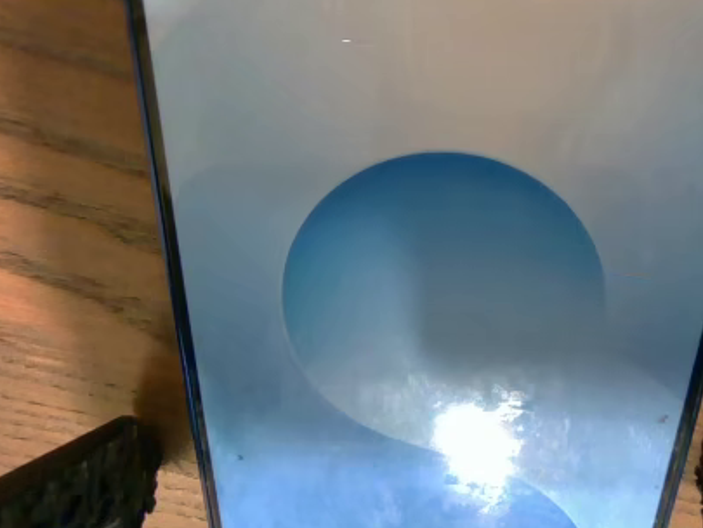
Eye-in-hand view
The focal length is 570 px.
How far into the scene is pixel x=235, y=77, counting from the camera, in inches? Looks like 2.7 inches.
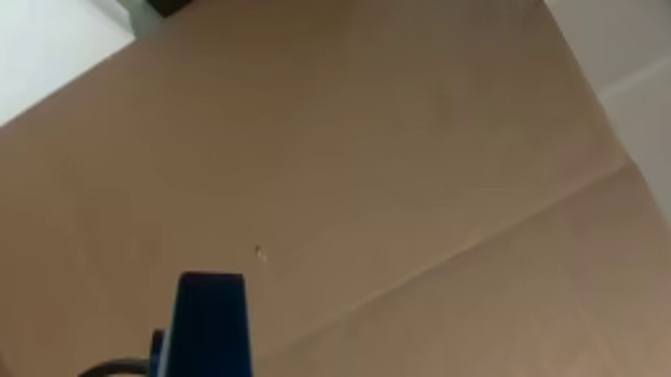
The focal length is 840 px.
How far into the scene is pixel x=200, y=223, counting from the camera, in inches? Looks like 39.3 inches.
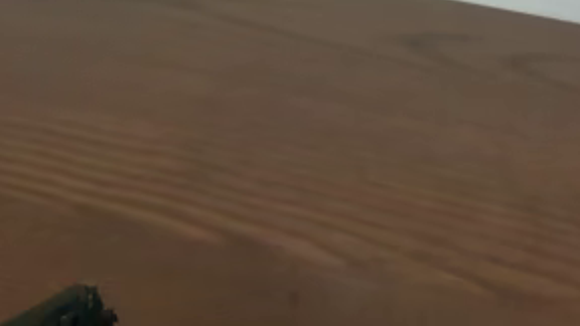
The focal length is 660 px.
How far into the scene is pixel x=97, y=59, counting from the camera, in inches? Looks like 18.4 inches.
